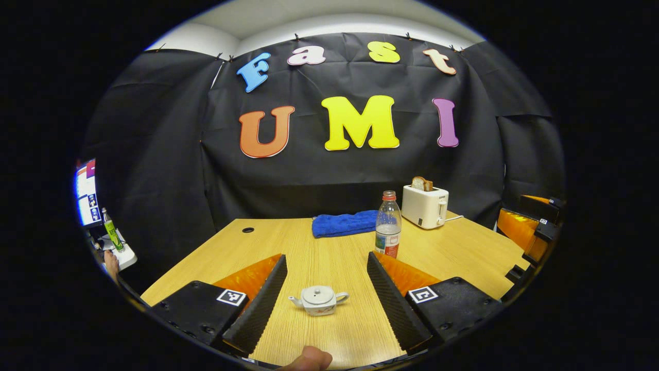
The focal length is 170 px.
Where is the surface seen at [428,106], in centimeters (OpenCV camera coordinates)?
(49.7, -46.4, 60.7)

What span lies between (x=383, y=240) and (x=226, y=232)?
1.991 feet

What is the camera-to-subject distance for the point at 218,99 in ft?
2.279

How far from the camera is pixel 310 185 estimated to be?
0.717m

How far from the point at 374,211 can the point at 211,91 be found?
1266 mm

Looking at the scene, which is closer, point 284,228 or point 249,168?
point 284,228

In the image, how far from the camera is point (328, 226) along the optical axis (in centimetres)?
59.9

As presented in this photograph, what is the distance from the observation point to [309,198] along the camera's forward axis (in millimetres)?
735

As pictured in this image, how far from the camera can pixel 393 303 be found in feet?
0.226

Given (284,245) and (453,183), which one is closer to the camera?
(284,245)

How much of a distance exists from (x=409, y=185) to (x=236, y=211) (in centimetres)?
86.7

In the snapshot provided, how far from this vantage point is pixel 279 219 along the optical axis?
2.449 ft

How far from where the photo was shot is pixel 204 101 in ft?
2.172

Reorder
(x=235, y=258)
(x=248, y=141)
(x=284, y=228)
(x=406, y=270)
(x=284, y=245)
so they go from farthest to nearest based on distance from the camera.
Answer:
(x=248, y=141), (x=284, y=228), (x=284, y=245), (x=235, y=258), (x=406, y=270)

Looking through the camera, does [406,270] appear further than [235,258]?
No

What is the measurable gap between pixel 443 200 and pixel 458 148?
0.423 meters

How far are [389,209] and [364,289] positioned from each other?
0.206 meters

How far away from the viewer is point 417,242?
1.477 feet

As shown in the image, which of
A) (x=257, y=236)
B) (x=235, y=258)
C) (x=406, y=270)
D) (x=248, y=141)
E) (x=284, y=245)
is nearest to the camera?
(x=406, y=270)

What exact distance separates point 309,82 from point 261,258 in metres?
0.894

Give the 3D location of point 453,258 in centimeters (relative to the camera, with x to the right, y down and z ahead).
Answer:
(34.4, 21.8, 31.4)

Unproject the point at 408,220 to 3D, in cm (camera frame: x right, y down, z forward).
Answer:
(34.1, 15.3, 62.9)

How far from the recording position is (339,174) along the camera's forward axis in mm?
705
